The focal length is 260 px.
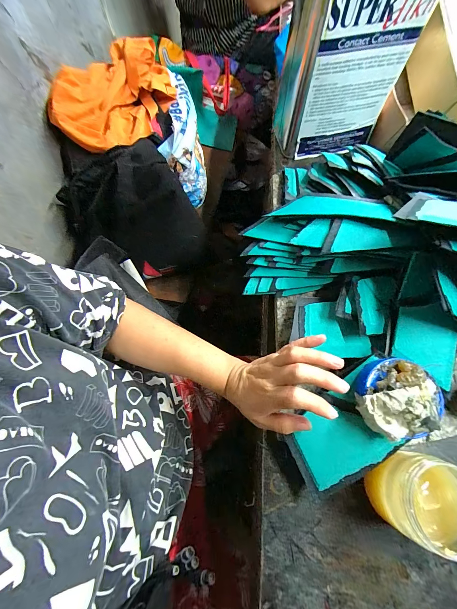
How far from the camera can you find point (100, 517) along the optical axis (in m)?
0.220

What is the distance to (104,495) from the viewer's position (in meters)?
0.240

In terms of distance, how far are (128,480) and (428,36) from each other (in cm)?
72.0

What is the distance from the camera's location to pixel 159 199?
50.8 centimetres

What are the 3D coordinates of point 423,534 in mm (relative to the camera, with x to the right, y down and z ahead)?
(170, 201, 224)

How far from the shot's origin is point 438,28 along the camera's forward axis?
375mm

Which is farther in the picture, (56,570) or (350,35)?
(350,35)

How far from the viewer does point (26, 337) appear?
0.214 meters

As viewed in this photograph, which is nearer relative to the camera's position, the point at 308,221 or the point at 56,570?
the point at 56,570

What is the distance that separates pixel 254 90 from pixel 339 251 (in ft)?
2.707

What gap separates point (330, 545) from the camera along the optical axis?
27.4cm

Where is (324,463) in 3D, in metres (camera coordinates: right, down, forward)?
(0.101, 0.167, 0.270)

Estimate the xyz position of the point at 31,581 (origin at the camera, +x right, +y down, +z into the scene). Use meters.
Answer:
(-0.122, 0.172, 0.159)

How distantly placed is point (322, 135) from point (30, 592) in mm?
613

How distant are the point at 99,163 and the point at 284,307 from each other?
500 mm

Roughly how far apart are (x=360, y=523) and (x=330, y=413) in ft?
0.504

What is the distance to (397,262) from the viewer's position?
31.6 cm

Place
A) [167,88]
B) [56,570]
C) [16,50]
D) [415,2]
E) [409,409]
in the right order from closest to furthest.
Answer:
1. [56,570]
2. [409,409]
3. [415,2]
4. [16,50]
5. [167,88]

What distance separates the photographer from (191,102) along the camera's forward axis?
2.078ft

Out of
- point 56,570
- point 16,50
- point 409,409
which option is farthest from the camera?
point 16,50

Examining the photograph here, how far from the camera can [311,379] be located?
0.809 ft

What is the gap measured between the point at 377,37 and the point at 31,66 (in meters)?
0.611
